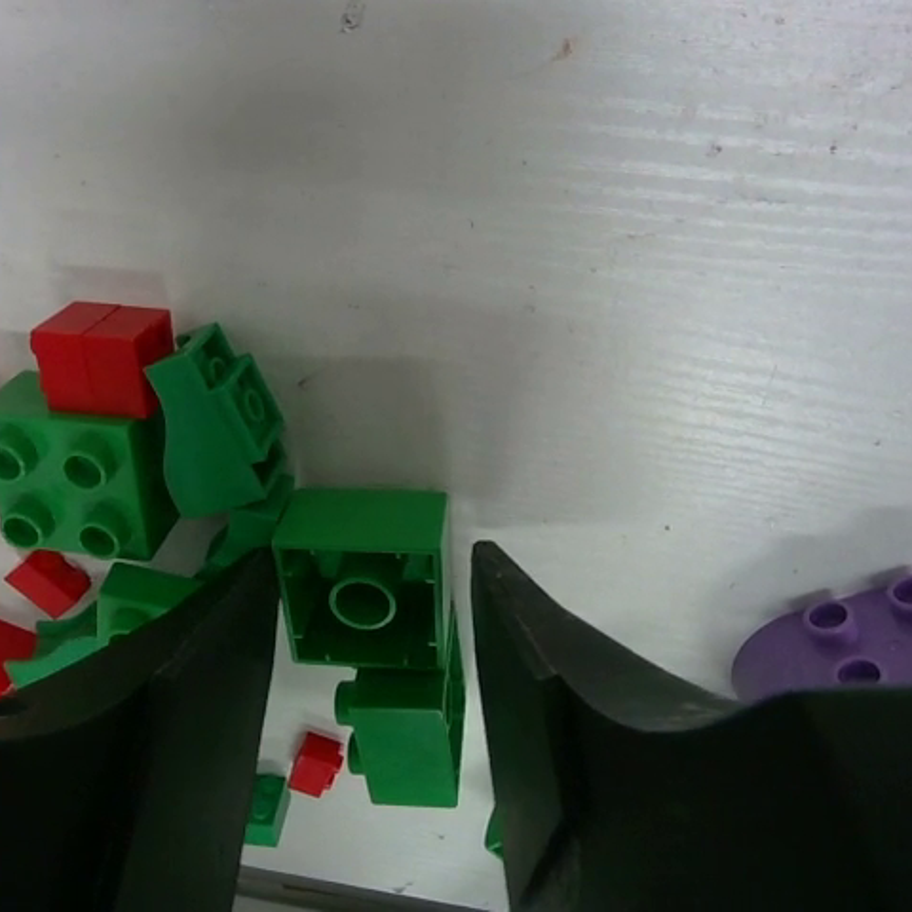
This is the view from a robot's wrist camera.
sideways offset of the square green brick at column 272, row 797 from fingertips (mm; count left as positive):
+31
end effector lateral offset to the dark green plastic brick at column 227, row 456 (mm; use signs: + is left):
+27
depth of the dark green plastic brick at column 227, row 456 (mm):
138
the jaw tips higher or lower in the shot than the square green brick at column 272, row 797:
higher
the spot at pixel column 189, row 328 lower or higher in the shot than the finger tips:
higher
